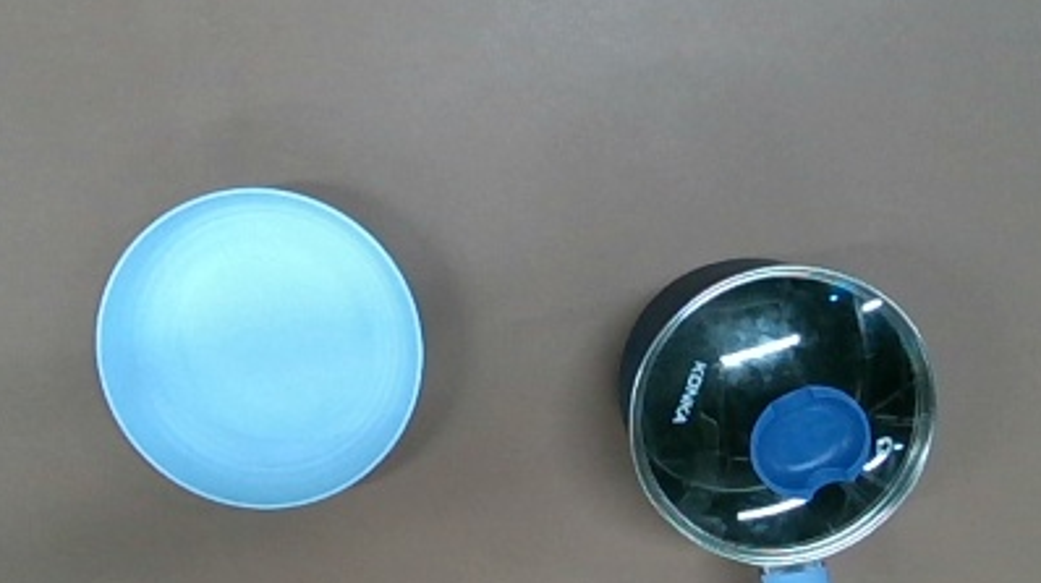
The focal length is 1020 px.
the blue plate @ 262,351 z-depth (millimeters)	639
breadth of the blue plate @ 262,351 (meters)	0.20
